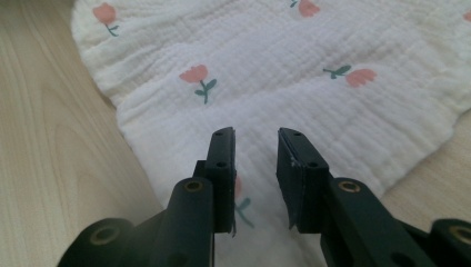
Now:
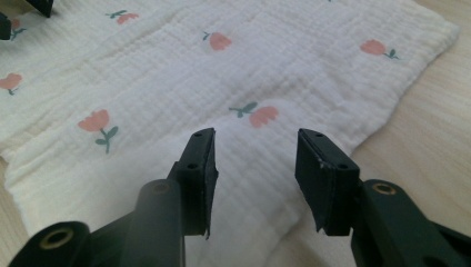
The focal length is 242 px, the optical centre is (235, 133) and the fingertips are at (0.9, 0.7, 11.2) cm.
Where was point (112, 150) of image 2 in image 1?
[210, 101]
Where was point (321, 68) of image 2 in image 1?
[419, 35]
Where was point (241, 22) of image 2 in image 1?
out of view
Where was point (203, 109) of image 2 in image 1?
[298, 68]
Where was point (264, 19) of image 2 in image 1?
out of view
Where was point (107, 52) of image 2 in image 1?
[199, 13]
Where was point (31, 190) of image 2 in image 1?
[140, 130]
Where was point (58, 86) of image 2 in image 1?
[156, 38]
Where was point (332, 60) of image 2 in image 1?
[433, 27]
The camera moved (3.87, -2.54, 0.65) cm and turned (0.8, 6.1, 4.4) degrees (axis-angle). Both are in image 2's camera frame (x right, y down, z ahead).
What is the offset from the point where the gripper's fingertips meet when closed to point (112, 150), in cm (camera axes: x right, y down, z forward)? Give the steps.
Match in image 1: (210, 101)
Lens distortion: small
Corrected for the turn = (210, 101) rotated by (-0.8, -6.1, -4.4) degrees = (181, 107)
Parallax in x = 181 - 112 = 69 px
Pixels from centre = 181 - 235 = -54 px
Depth = (focal length · move right - pixels from centre · move ahead) / parallax = (242 · 3.87 - (-54) · 0.65) / 69 = (936.54 - (-35.1)) / 69 = 971.64 / 69 = 14.1 cm
Right of the camera = (x - centre x) · depth / focal length = (112 - 235) · 14.1 / 242 = -7.2 cm
Down from the camera = (y - centre y) · depth / focal length = (150 - 133) · 14.1 / 242 = 1.0 cm
Offset = (right, down, depth) - fingertips = (-7.2, 1.0, 14.1) - (0.9, 0.7, 11.2) = (-8.1, 0.3, 2.9) cm
Between the fingers? no
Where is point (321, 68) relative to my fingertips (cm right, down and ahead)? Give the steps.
Match in image 1: (419, 35)
Lens distortion: small
Corrected for the turn = (419, 35) rotated by (-0.8, -6.1, -4.4) degrees = (373, 34)
Parallax in x = 373 - 321 = 52 px
Pixels from centre = 373 - 235 = 138 px
Depth = (focal length · move right - pixels from centre · move ahead) / parallax = (242 · 3.87 - 138 · 0.65) / 52 = (936.54 - 89.7) / 52 = 846.84 / 52 = 16.3 cm
Right of the camera = (x - centre x) · depth / focal length = (321 - 235) · 16.3 / 242 = 5.8 cm
Down from the camera = (y - centre y) · depth / focal length = (68 - 133) · 16.3 / 242 = -4.4 cm
Offset = (right, down, depth) - fingertips = (5.8, -4.4, 16.3) - (0.9, 0.7, 11.2) = (4.9, -5.1, 5.1) cm
Between the fingers? no
